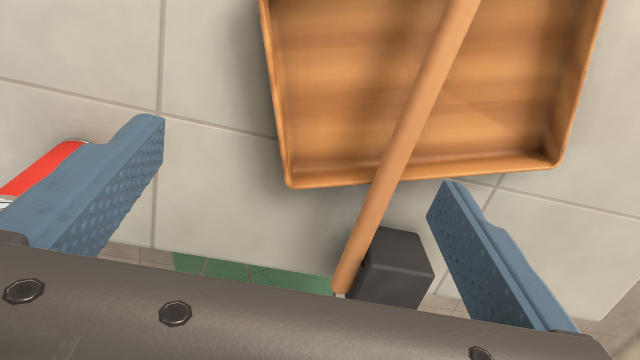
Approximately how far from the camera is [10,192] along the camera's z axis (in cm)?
23.9

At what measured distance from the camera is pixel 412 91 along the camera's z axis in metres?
0.26

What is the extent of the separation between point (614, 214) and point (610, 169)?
0.06 m

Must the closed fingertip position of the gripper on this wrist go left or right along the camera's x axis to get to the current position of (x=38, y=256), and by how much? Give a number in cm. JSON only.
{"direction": "left", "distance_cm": 3.8}

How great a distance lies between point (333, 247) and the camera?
1.238ft

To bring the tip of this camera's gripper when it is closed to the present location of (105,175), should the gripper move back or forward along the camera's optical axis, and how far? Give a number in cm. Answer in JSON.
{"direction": "back", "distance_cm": 5.1}

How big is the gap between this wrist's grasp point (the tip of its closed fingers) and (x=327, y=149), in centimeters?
16.5

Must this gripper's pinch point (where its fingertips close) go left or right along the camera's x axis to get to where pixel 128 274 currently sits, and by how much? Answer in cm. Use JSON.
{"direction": "left", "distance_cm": 2.5}

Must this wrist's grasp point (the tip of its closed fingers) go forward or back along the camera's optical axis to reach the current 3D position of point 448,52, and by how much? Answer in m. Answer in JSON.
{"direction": "forward", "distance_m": 0.084}

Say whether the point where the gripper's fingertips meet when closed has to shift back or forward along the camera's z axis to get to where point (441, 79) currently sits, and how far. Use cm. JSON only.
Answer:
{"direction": "forward", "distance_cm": 9.4}

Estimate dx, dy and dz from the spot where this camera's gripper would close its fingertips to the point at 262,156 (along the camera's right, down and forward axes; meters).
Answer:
(-0.044, -0.017, 0.170)

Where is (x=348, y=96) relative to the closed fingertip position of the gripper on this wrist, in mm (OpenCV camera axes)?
(28, -61, 140)

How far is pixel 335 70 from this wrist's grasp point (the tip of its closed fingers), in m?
0.15

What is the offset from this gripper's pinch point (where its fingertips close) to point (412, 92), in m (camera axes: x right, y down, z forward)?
(0.068, -0.056, 0.103)

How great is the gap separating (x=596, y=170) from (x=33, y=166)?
1.506 ft

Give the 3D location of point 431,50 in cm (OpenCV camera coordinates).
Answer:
(7.1, -8.2, 24.0)

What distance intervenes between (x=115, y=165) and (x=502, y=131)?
293mm

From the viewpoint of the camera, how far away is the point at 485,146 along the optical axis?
0.32m

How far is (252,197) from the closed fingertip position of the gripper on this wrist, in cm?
20.0

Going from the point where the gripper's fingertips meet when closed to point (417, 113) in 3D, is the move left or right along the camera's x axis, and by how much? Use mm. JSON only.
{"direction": "right", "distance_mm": 72}
